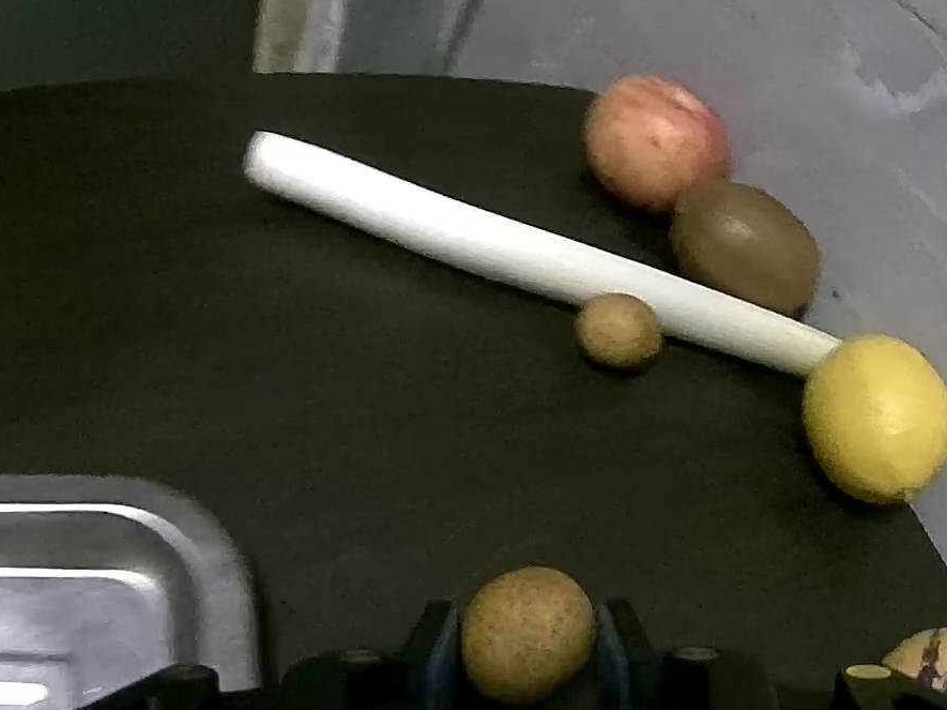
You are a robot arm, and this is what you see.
<question>Suppose a coordinate system puts the small brown round fruit at (616,328) at a higher x than the white tube at (451,230). Toward which image side, right or left, does x increase?</question>
<answer>Right.</answer>
<question>Which side of the white tube at (451,230) is the inner side, facing the small brown round fruit at (616,328), in the image, right or left?</question>
<answer>Right.</answer>
